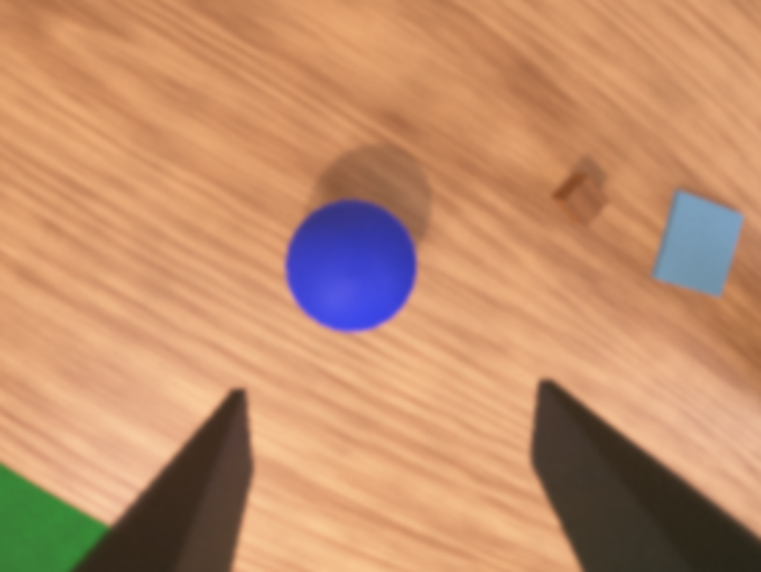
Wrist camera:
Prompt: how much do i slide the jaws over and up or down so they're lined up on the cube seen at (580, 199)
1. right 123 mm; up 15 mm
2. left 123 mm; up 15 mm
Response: 1

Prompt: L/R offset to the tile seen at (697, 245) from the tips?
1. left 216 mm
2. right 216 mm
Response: 2

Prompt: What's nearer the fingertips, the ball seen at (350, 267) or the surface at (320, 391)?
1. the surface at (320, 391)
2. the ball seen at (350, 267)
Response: 2

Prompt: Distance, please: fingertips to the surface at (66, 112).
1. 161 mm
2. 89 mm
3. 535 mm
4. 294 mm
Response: 4

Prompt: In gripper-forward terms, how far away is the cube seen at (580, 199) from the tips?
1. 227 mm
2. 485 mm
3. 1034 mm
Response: 1

